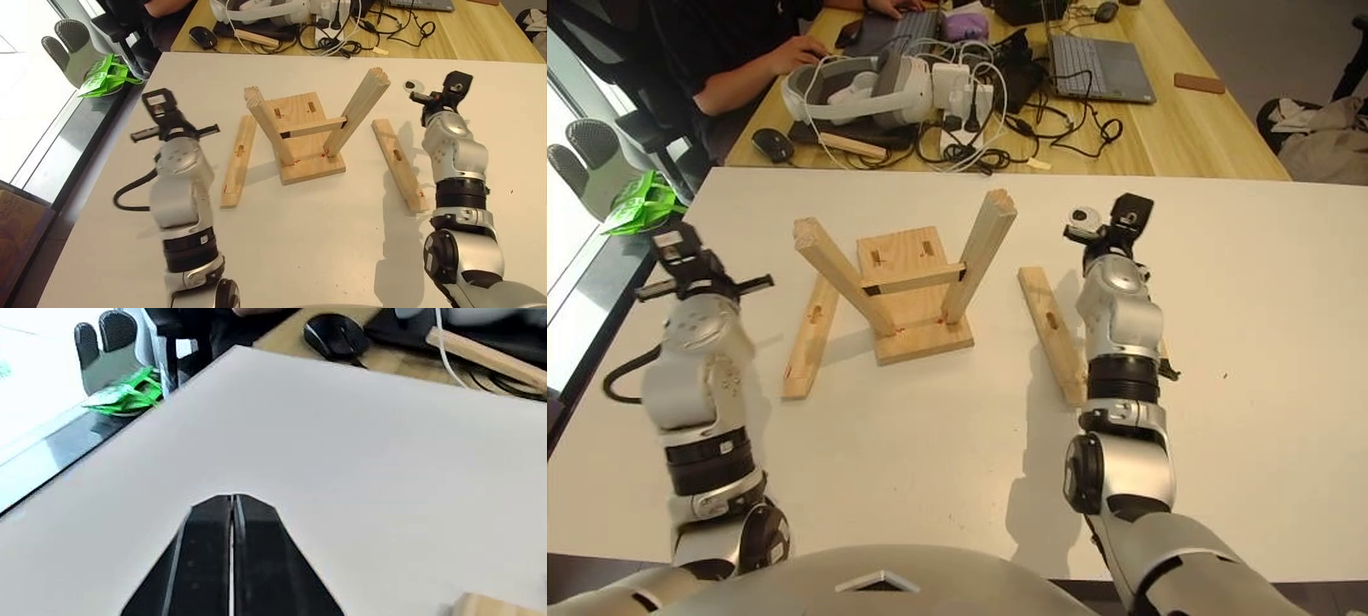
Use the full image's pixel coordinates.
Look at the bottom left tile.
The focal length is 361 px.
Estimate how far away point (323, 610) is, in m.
0.061
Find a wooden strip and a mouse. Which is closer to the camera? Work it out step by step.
Wooden strip: at (487, 359), depth ≈ 38.6 cm
Mouse: at (338, 335), depth ≈ 44.9 cm
Compare the depths: 38.6 < 44.9
Closer to the camera: wooden strip
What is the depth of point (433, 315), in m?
0.436
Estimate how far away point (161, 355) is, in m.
1.003
